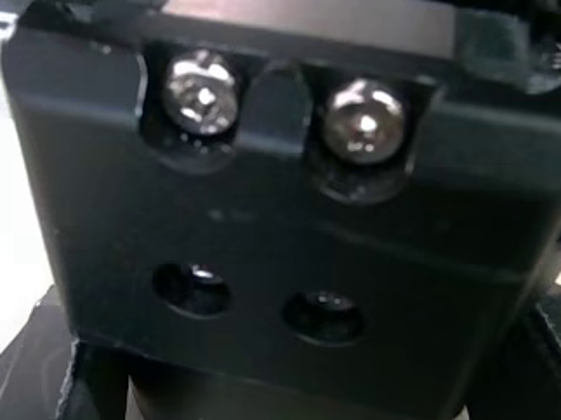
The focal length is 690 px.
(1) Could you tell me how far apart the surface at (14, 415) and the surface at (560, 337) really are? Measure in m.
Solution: 0.052
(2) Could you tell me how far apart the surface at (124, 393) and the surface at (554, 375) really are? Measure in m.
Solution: 0.046
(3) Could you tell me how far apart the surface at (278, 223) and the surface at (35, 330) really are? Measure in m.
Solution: 0.035
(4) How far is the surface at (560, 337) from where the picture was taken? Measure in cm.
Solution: 6.7
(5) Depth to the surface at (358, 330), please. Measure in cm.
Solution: 5.2
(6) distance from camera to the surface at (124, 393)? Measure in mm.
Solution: 77
